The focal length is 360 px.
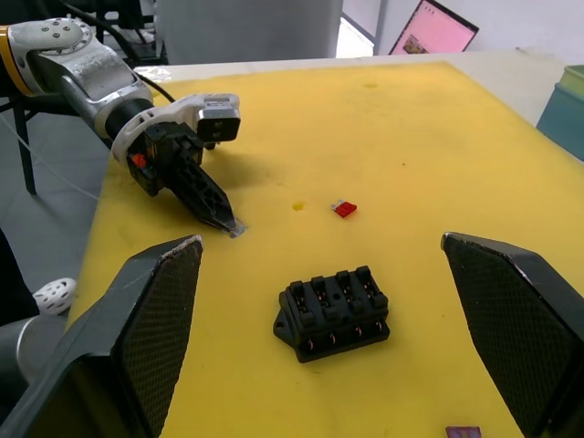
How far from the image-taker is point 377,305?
9.08 inches

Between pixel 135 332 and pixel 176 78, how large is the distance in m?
0.55

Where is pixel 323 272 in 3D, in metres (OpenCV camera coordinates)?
(0.024, 0.043, 0.278)

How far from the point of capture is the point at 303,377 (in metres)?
0.22

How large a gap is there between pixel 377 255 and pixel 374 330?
0.234 feet

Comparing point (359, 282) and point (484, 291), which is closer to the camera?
point (484, 291)

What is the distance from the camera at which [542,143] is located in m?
0.44

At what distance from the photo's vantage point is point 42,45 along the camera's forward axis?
0.32 meters

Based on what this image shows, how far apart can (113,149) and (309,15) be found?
2.421 feet

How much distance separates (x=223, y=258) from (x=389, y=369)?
0.473 feet

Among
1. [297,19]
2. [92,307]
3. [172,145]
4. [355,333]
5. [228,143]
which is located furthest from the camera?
[297,19]

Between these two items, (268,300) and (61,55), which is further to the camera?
(61,55)

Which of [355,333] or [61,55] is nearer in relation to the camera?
[355,333]

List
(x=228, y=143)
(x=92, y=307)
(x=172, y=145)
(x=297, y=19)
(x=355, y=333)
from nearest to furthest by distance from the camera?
(x=92, y=307) → (x=355, y=333) → (x=172, y=145) → (x=228, y=143) → (x=297, y=19)

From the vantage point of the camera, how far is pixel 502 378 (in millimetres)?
76

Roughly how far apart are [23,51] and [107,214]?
0.17 metres

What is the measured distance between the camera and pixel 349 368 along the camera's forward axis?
0.23 m

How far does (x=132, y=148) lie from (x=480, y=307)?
11.77 inches

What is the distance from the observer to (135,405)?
0.06m

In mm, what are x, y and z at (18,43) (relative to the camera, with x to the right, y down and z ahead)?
(-250, -158, 323)

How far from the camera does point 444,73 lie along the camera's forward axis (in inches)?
23.19

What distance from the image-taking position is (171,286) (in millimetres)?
78

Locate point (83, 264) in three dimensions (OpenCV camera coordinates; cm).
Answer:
(-16.7, 3.8, 28.3)
